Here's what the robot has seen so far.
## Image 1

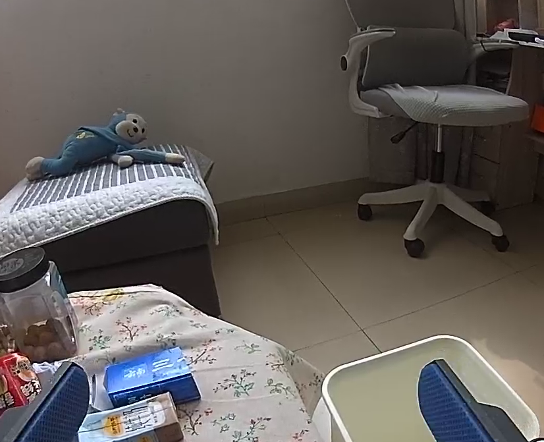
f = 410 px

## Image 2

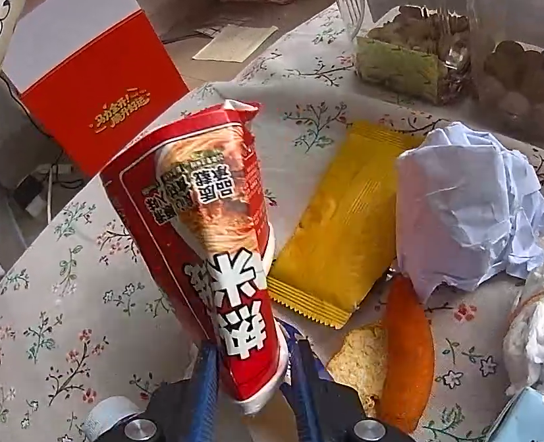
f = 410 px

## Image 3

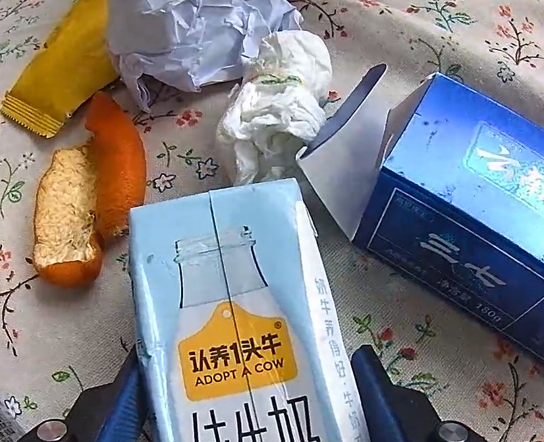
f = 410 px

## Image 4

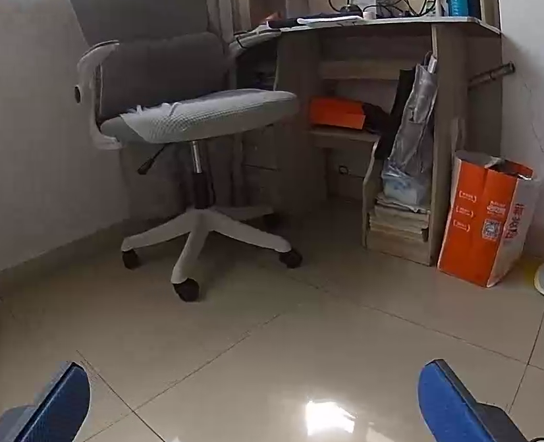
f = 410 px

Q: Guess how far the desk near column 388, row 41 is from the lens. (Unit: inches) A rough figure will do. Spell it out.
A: Fifty-one inches.
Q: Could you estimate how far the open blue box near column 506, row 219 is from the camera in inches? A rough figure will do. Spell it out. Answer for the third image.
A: Four inches.
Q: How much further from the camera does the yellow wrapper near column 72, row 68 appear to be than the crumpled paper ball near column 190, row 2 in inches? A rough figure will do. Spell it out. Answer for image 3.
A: Two inches.
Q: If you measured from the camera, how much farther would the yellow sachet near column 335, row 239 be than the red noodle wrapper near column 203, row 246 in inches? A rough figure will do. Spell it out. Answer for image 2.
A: Four inches.
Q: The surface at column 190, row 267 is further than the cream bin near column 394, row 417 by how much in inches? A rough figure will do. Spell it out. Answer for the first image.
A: Fourteen inches.
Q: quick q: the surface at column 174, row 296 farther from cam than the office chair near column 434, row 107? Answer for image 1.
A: No.
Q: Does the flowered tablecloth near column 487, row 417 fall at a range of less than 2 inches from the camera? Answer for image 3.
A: No.
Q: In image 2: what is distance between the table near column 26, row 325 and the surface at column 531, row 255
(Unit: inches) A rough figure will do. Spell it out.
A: Thirteen inches.
